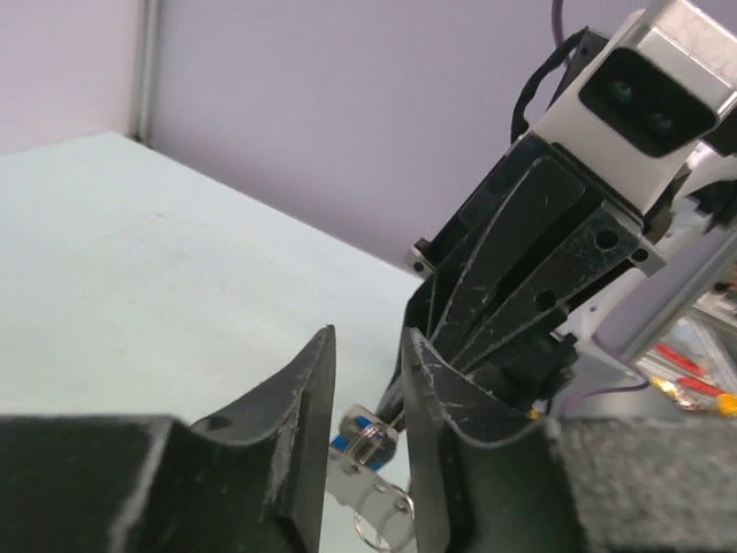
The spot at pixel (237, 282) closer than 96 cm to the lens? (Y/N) Y
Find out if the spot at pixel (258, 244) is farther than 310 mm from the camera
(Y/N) Y
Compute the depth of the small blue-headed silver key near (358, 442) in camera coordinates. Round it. Around 18 cm
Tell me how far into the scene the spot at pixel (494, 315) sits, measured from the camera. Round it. Around 19 cm
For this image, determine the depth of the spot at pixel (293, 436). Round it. Around 7 cm
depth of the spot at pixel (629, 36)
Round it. Around 15 cm
